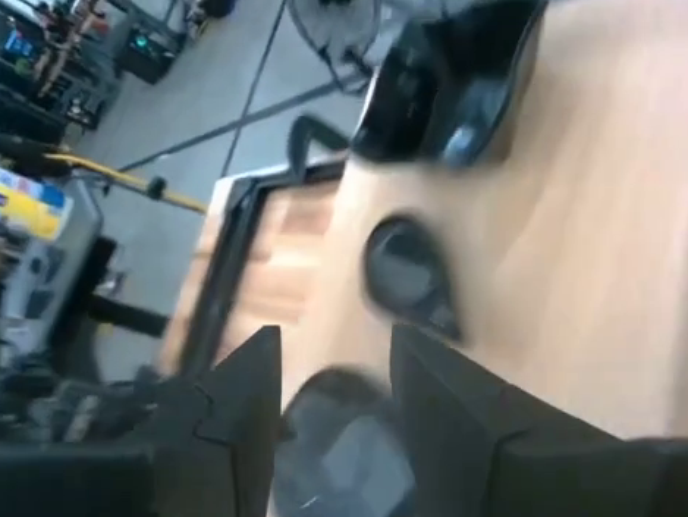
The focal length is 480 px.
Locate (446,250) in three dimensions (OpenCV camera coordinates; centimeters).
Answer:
(4.9, -0.4, 24.0)

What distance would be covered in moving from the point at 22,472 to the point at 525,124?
0.245 metres

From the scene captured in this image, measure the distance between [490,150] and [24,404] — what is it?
50.5cm

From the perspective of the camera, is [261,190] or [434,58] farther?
[261,190]

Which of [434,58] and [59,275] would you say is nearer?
[434,58]

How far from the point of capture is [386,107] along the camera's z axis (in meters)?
0.267

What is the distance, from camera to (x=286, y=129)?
2.524m

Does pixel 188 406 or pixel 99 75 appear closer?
pixel 188 406

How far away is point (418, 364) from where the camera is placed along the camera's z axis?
0.293 ft

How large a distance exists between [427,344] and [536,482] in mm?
40

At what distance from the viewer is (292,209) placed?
623 mm

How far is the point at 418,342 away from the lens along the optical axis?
0.095 metres

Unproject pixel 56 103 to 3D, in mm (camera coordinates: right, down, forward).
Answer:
(-3383, -1825, 5264)

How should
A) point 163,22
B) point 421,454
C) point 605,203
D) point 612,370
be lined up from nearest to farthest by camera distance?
point 421,454, point 612,370, point 605,203, point 163,22

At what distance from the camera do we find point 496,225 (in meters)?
0.227

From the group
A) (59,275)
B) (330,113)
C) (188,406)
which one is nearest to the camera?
(188,406)

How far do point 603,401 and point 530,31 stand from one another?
0.495ft

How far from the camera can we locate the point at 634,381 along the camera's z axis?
168 millimetres

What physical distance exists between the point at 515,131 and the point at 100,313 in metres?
1.400

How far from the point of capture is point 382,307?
0.810 ft

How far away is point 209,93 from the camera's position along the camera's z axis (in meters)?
3.563

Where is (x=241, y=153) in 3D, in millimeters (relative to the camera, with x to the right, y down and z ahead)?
(-620, -627, 2810)

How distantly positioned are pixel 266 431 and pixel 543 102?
211 mm
